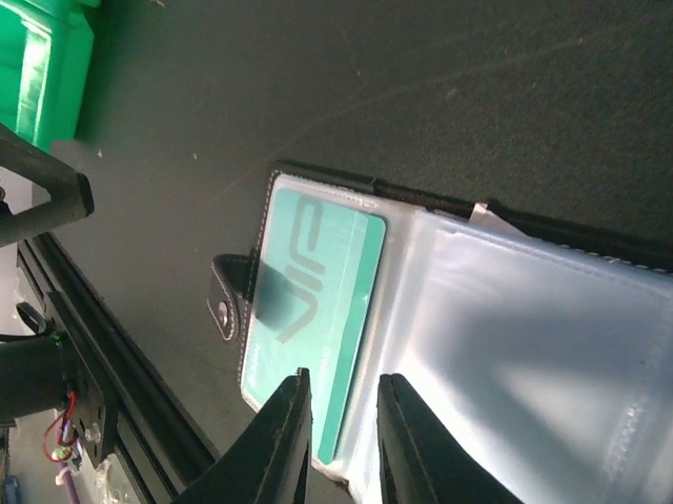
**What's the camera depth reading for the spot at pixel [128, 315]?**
11.4 in.

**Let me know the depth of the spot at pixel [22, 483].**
22.5 in.

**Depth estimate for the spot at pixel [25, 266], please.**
21.0 in.

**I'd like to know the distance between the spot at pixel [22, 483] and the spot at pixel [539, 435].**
29.0 in.

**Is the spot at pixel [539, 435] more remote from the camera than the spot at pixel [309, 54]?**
Nope.

